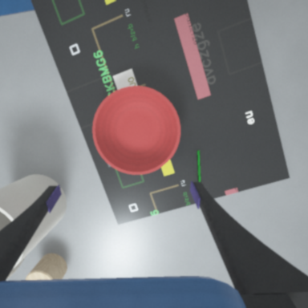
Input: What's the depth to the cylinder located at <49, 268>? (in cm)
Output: That's 25.6 centimetres.
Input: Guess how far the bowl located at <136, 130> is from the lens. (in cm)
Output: It's about 24.0 centimetres away.
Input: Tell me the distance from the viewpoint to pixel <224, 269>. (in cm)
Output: Around 27.7 centimetres.
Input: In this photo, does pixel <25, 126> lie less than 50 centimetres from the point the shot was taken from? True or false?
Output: True.
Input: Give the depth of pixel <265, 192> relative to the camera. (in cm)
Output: It's roughly 25.6 centimetres from the lens.
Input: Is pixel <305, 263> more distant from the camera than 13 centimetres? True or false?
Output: True.
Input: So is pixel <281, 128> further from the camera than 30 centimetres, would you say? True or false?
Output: False.
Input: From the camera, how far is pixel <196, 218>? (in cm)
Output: Somewhere near 26.5 centimetres.
